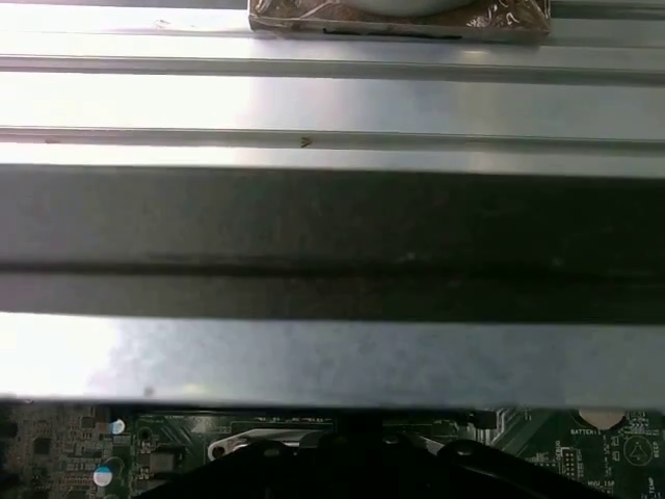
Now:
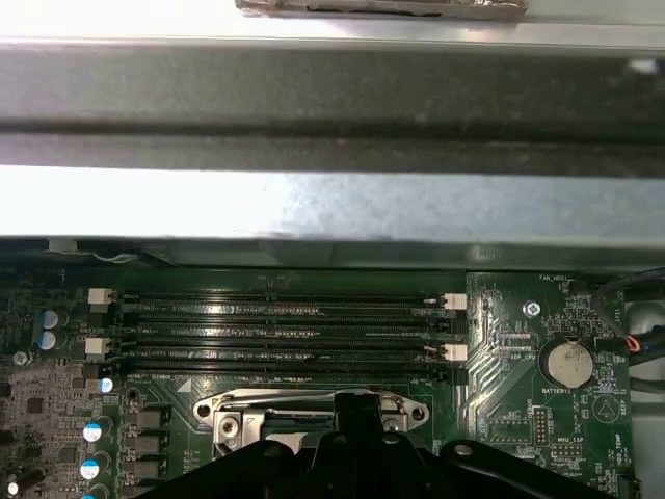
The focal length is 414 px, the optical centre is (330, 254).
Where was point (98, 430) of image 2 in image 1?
[108, 475]
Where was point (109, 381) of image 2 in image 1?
[121, 422]
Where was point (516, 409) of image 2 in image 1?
[544, 450]
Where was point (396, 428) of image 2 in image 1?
hidden
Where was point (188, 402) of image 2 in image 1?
[202, 443]
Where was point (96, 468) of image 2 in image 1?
out of view
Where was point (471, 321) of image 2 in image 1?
hidden
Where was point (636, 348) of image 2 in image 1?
out of view
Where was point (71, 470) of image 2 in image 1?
out of view
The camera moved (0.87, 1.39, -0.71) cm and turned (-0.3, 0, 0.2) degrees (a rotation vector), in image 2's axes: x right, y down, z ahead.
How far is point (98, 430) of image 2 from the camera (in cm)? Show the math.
Match in image 1: (108, 475)
Lens distortion: small
With the camera's turn undone = (108, 475) rotated by (0.3, 0, -0.2) degrees = (109, 473)
Disparity in y = 473 - 430 = 43 px
Pixels from centre = 473 - 254 = 219 px
Depth = (focal length * move down - pixels from centre * move ahead) / disparity = (414 * 1.39 - 219 * (-0.71)) / 43 = (575.46 - (-155.49)) / 43 = 730.95 / 43 = 17.0 cm
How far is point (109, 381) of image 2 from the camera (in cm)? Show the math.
Match in image 1: (121, 422)
Lens distortion: small
With the camera's turn undone = (121, 422) rotated by (0.3, 0, -0.2) degrees = (122, 420)
Disparity in y = 420 - 381 = 39 px
Pixels from centre = 420 - 254 = 166 px
Depth = (focal length * move down - pixels from centre * move ahead) / disparity = (414 * 1.39 - 166 * (-0.71)) / 39 = (575.46 - (-117.86)) / 39 = 693.32 / 39 = 17.8 cm
